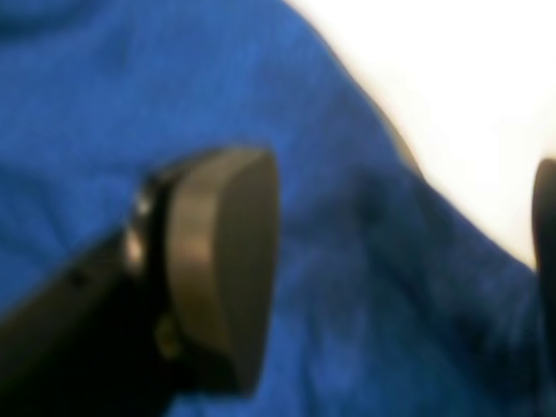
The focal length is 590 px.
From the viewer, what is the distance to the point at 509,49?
5.59 inches

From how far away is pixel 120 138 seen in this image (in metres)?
0.203

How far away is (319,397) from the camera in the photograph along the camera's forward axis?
7.12 inches

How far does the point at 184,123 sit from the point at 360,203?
0.204 feet

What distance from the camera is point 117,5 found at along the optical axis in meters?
0.198

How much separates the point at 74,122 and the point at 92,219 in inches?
1.27

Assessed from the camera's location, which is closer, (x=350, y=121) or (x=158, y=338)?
(x=158, y=338)

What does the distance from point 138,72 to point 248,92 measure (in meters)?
0.039

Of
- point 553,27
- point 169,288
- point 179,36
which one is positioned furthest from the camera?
point 179,36

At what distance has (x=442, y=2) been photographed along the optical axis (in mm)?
149

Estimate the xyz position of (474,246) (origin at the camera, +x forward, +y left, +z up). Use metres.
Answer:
(0.150, -0.052, -0.010)

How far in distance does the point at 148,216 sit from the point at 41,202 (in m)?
0.155

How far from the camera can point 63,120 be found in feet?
0.702

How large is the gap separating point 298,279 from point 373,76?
0.062 meters

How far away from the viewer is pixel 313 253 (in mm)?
173

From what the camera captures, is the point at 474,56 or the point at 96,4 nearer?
the point at 474,56

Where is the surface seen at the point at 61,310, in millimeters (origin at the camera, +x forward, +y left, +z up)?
(77, 25, -12)

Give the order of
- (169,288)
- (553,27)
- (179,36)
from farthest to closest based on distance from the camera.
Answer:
(179,36)
(553,27)
(169,288)

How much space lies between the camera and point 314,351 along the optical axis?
178 millimetres

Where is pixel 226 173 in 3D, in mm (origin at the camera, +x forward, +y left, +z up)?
(92, 7, 5)

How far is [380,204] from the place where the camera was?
161mm

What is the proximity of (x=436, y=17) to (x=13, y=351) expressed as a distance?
124mm
